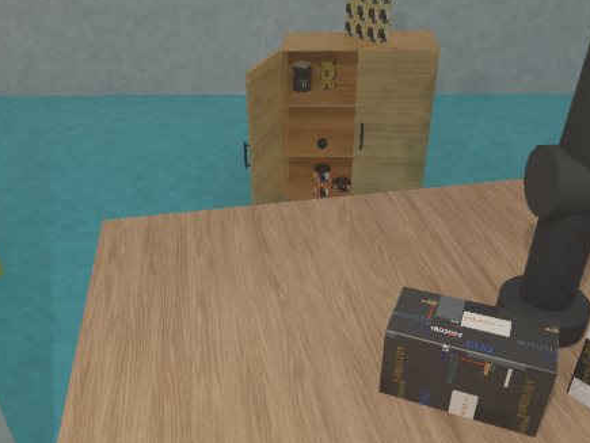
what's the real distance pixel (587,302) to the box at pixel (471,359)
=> Roughly 18.8 centimeters.
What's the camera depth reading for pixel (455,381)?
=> Roughly 49.0 centimeters.
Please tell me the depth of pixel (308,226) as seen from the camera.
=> Roughly 78.3 centimeters.
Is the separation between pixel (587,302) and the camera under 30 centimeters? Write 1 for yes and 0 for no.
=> 0
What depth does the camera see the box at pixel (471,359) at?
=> Roughly 47.2 centimeters.
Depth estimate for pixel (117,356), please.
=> Roughly 56.7 centimeters.
